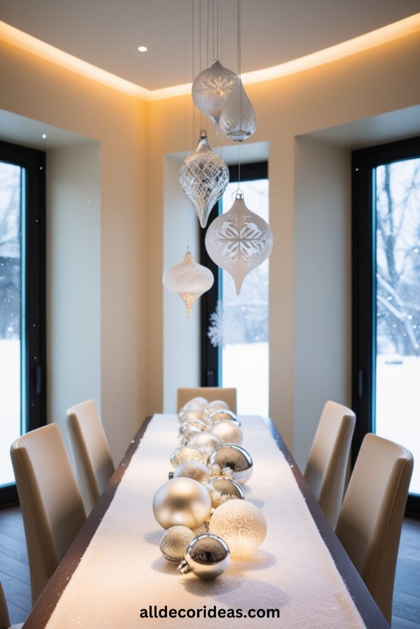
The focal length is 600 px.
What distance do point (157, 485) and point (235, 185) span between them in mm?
3275

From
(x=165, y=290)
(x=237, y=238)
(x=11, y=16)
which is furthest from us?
(x=165, y=290)

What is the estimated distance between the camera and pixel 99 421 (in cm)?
291

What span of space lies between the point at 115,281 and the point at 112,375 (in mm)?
669

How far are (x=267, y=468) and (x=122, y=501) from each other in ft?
2.03

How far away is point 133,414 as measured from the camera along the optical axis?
4.44m

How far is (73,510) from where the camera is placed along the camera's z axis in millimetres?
2090

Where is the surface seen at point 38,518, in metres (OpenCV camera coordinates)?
(-0.52, 0.62, 1.80)

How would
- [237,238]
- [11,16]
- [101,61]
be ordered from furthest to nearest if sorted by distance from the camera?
[101,61] → [11,16] → [237,238]

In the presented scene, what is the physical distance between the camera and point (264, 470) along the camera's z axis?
222 cm

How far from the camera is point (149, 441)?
8.93ft

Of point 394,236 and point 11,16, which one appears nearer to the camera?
point 11,16

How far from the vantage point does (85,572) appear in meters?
1.36

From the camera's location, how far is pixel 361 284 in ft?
14.1

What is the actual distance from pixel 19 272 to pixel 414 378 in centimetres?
283

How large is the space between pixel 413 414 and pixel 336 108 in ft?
6.80

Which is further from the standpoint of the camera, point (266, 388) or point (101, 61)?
point (266, 388)

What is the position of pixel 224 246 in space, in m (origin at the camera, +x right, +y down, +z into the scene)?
(0.06, -0.26, 2.25)

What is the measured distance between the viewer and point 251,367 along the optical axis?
4637mm

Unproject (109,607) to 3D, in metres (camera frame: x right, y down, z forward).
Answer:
(-0.20, 0.59, 1.20)

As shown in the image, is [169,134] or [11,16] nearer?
[11,16]

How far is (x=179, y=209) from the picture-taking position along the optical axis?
4.64 meters

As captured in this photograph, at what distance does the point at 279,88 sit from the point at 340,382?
6.84 ft
